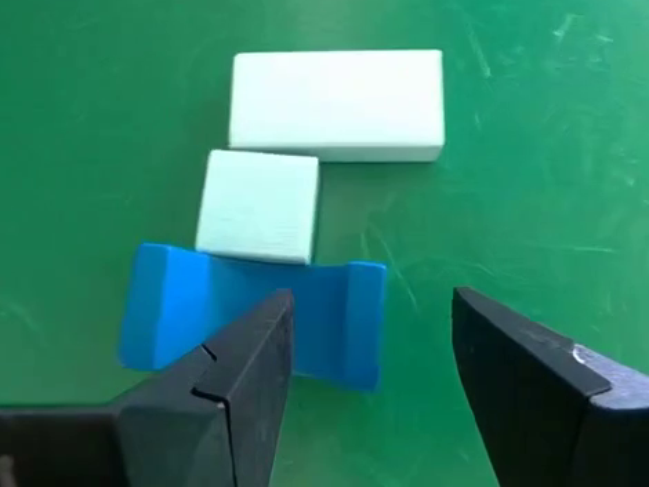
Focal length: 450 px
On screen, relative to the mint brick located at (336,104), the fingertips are lower.
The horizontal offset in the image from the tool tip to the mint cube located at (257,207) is 3.2 centimetres left.
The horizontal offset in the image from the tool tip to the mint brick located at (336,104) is 1.0 centimetres left.
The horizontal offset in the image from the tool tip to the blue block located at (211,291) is 4.4 centimetres left.
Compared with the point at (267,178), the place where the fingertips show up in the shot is lower.
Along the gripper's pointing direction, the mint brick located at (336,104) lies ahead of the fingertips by 3.9 centimetres.
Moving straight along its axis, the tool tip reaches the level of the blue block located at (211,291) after 1.1 centimetres.
